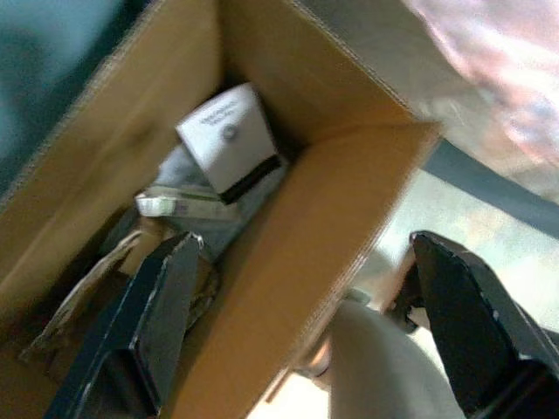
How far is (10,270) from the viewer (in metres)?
0.274

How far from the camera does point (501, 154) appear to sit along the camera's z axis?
0.375 meters

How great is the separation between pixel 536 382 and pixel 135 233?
1.458ft

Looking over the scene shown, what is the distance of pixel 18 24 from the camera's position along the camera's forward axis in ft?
0.816

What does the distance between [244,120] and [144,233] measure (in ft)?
0.633

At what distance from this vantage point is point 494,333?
0.069 metres

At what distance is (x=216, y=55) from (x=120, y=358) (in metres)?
0.362

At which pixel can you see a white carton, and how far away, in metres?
[229,140], 0.463 metres

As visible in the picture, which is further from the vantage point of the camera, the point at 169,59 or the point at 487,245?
the point at 487,245

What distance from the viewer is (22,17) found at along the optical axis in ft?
0.814

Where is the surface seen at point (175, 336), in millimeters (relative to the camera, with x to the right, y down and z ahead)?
(-26, 31, 86)

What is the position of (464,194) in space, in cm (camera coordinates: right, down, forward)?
(36.1, -2.8, 70.8)

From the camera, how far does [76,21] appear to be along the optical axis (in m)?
0.293

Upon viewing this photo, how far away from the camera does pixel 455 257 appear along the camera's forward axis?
87 millimetres

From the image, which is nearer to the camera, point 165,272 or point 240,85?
point 165,272

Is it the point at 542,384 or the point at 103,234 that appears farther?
the point at 103,234

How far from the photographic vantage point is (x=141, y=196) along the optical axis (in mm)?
450

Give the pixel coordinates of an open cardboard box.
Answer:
(323, 236)
